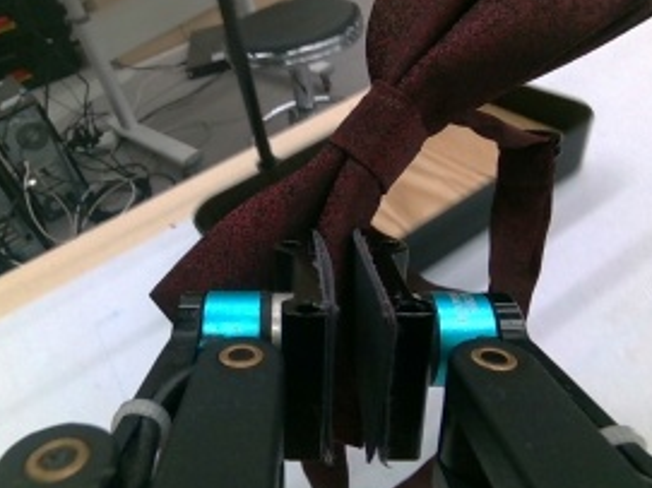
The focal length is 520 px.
### Quick one: point (61, 78) nearer the lens than point (335, 174)?
No.

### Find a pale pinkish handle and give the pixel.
Pale pinkish handle not visible.

### Locate a knot with one point.
(381, 123)

